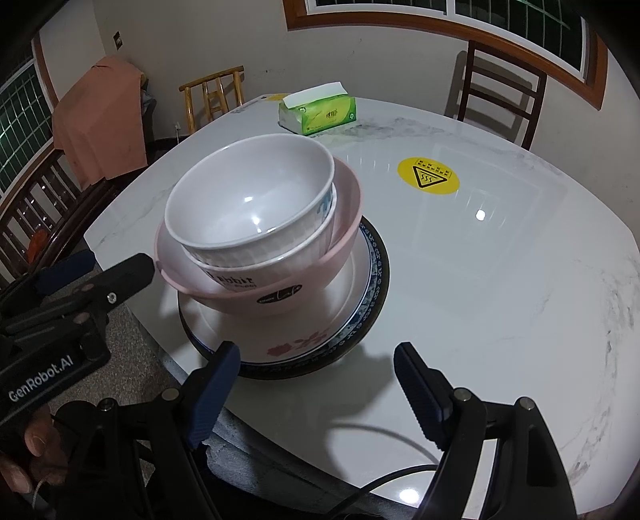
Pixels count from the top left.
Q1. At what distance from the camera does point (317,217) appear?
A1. 12.7 cm

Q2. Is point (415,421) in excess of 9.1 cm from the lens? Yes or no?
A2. yes

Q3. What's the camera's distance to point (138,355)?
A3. 81.6 cm

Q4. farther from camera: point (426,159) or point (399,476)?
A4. point (426,159)

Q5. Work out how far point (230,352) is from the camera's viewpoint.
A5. 10.0 cm

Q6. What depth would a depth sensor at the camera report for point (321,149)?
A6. 15.1 cm

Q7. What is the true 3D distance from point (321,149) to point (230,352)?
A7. 13.6 cm

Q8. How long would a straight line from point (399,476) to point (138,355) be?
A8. 108.6 cm

